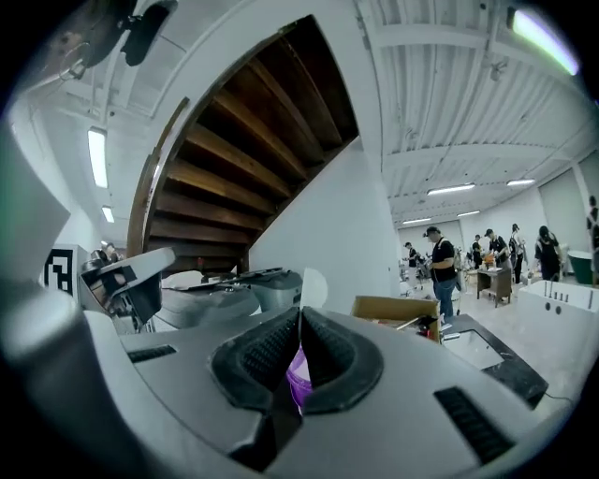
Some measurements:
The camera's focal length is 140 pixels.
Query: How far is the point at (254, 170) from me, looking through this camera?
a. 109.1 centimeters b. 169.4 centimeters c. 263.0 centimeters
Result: a
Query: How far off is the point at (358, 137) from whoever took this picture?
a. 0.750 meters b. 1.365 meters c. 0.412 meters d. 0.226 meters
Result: b
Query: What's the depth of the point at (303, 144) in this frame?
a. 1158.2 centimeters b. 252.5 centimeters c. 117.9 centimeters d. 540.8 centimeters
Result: c
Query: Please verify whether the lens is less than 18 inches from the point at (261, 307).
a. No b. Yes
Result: a
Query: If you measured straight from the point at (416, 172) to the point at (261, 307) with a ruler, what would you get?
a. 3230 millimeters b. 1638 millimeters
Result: a
